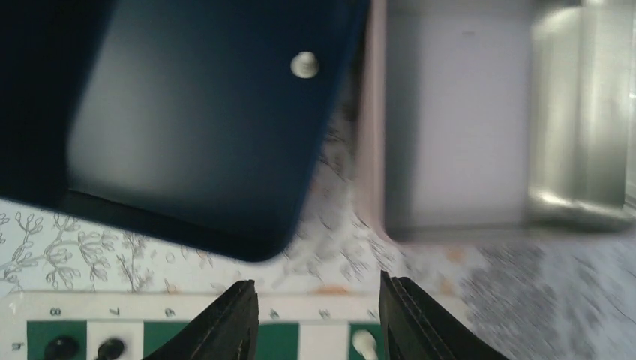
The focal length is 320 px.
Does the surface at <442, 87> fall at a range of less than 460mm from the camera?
Yes.

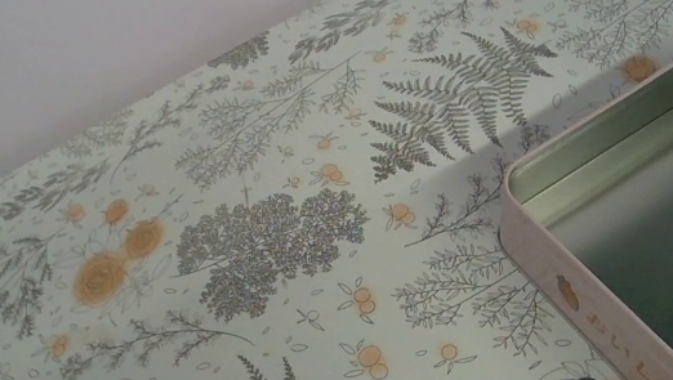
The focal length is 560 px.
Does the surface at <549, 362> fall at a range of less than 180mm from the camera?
No.

